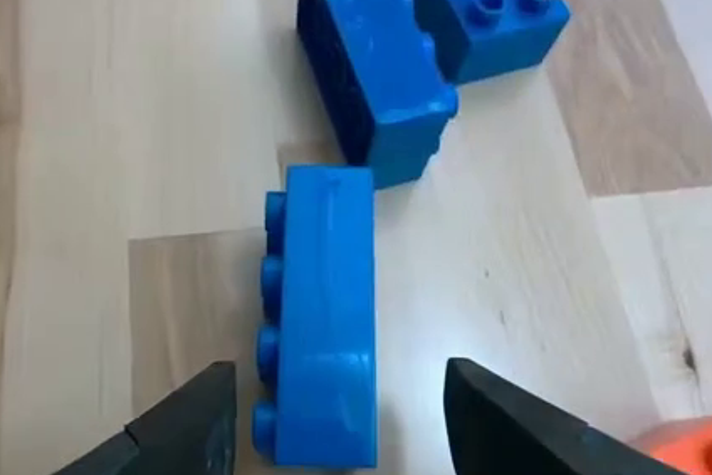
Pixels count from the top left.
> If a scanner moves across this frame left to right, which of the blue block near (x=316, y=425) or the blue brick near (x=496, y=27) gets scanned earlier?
The blue block
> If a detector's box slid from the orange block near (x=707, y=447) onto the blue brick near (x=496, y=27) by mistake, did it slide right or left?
Left
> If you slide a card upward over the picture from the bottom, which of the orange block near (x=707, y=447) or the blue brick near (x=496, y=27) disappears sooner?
The orange block
